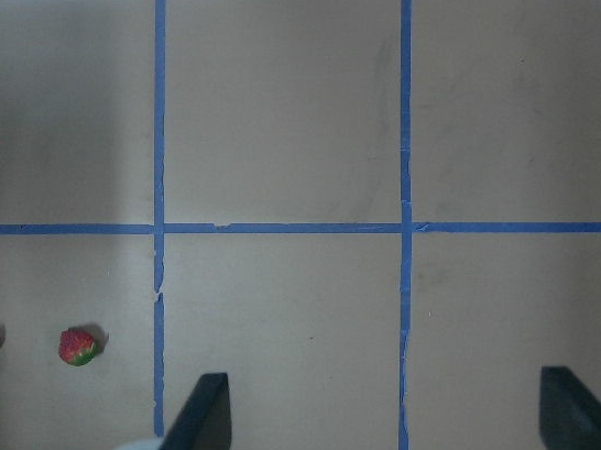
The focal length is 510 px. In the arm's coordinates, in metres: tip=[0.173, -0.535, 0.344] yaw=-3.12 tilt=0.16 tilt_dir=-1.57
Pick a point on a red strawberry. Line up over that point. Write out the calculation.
Red strawberry: pixel (78, 344)
Going straight down, the gripper lands at: (359, 276)
Error right in the image ≈ -0.268 m
Error up in the image ≈ -0.059 m
Image right, in the arm's axes = (cos(yaw), sin(yaw)) = (cos(-3.12), sin(-3.12)) = (-1.000, -0.022)
Image up, in the arm's axes = (-sin(yaw), cos(yaw)) = (0.022, -1.000)
Move = error right · image right + error up · image up = -0.268 · (-1.000, -0.022) + (-0.059) · (0.022, -1.000) = (0.267, 0.065) m
New position = tip + move = (0.173, -0.535) + (0.267, 0.065) = (0.440, -0.470) m
Length of the move = √(0.267² + 0.065²) = 0.275 m
Lined up before moving (within 0.02 m)? 0.275 ≥ 0.02, so no
